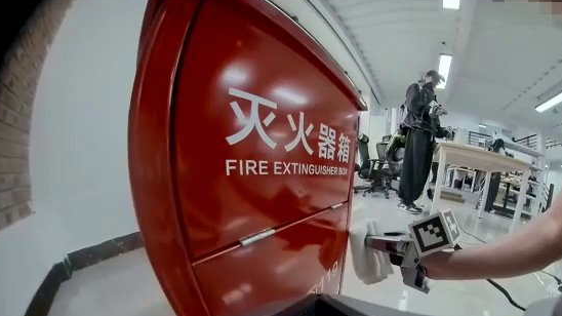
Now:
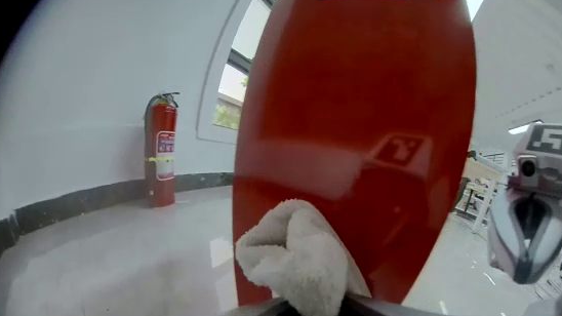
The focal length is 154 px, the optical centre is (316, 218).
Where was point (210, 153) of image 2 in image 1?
hidden
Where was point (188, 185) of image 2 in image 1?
hidden
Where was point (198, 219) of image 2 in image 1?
hidden
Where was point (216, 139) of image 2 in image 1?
hidden
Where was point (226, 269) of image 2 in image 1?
hidden
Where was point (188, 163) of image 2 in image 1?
hidden
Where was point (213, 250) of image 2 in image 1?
hidden
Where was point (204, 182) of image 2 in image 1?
hidden
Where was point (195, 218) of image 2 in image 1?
hidden
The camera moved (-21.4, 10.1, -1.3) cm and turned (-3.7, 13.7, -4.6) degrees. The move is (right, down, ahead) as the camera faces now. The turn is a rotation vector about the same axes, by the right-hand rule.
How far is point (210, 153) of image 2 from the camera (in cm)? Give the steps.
Match in image 1: hidden, so can't triangulate
Depth ≈ 79.2 cm
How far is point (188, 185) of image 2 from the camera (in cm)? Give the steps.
Match in image 1: hidden, so can't triangulate
Depth ≈ 71.7 cm
